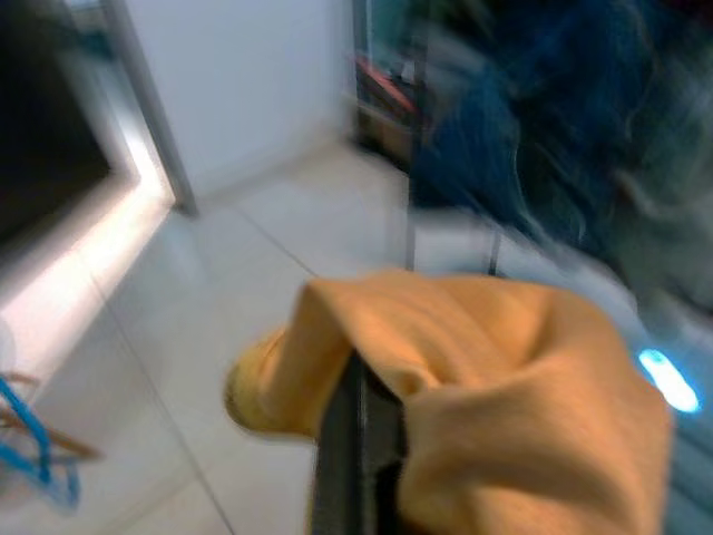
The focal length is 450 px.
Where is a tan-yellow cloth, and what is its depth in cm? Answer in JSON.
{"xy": [538, 431], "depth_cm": 6.2}
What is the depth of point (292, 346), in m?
0.098
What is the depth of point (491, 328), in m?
0.091
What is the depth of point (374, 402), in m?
0.070
